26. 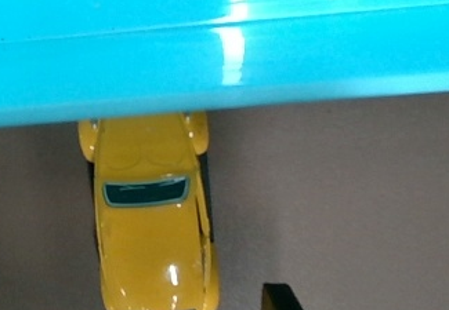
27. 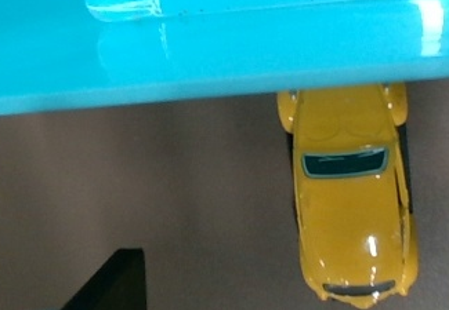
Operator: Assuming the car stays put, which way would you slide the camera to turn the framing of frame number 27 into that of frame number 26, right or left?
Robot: Right
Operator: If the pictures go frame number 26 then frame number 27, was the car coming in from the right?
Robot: No
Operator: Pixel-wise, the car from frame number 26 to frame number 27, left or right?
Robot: Right
